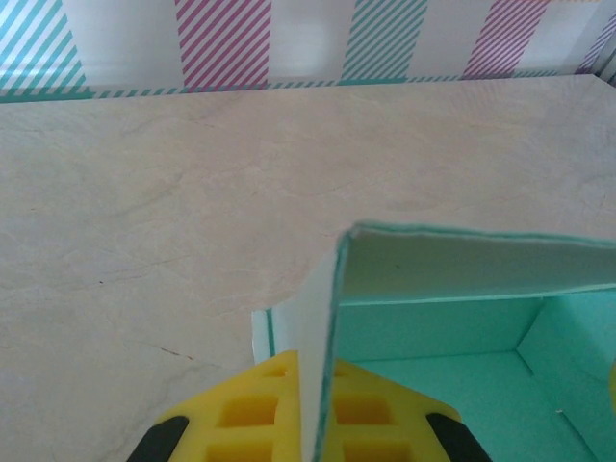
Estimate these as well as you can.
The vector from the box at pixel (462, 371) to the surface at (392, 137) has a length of 22.1 cm.
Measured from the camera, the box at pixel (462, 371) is 20.3 cm away.
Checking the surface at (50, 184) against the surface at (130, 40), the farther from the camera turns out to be the surface at (130, 40).
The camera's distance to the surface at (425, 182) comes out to 31.2 cm.
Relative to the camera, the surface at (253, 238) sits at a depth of 24.8 cm.
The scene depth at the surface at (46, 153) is 27.8 cm.
